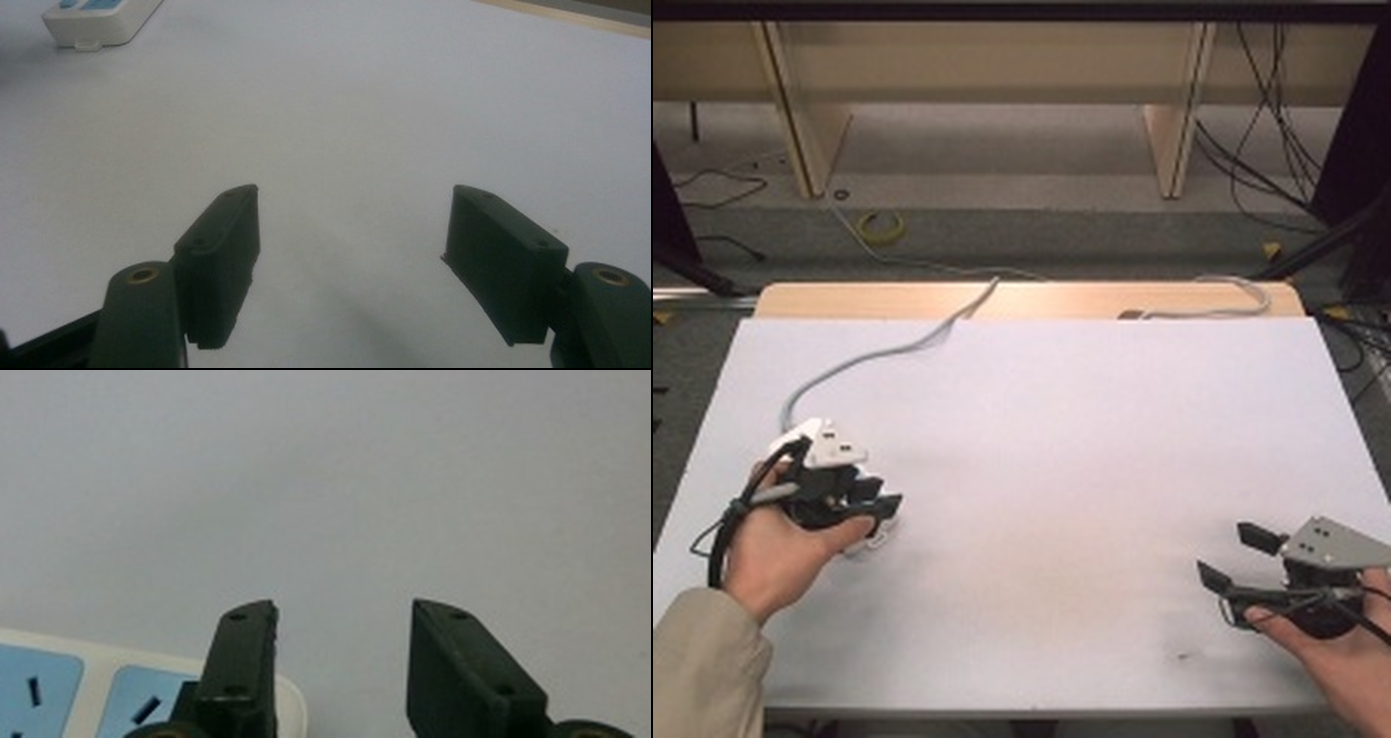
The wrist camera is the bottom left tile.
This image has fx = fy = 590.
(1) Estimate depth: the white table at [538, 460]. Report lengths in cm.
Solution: 22.7
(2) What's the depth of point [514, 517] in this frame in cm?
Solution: 21.2
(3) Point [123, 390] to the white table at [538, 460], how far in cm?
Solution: 16.1
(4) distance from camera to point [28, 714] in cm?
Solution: 13.5
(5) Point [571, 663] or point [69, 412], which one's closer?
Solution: point [571, 663]
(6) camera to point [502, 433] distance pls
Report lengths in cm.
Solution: 23.3
